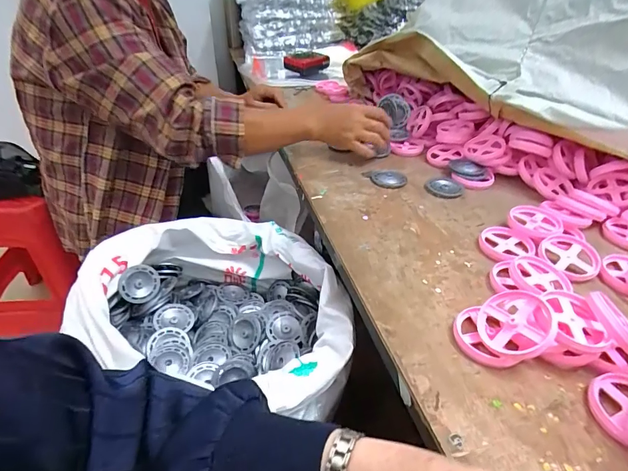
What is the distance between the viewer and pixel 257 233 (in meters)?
0.656

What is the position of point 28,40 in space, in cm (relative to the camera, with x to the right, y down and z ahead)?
(-45.8, -31.3, 61.1)

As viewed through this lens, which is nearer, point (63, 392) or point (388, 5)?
point (63, 392)

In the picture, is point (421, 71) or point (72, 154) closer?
point (72, 154)

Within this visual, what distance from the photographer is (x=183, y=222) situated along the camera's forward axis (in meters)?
0.638

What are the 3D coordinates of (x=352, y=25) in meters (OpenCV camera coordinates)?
(0.141, -0.760, 1.375)

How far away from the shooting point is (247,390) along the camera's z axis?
288 millimetres

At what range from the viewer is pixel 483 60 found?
0.710m

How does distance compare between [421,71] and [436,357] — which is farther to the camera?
[421,71]

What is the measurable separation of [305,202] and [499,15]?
543 millimetres

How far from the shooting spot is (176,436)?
0.249 meters

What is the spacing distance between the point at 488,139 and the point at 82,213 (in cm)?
76.6

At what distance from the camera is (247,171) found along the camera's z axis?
0.998m

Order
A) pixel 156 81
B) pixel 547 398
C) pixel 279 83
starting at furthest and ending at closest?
pixel 279 83 → pixel 156 81 → pixel 547 398

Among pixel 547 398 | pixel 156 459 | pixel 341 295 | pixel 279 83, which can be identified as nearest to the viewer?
pixel 156 459

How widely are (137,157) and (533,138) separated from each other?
2.261ft

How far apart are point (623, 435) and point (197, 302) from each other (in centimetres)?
56.2

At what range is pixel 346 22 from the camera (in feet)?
4.454

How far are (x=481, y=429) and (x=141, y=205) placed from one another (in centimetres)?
65.9

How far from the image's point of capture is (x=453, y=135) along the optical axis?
706mm

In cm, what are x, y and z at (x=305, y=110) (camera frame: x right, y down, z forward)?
(-1.4, -21.3, 64.7)

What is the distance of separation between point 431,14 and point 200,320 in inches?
34.43

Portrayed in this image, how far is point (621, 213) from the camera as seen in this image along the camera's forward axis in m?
0.531
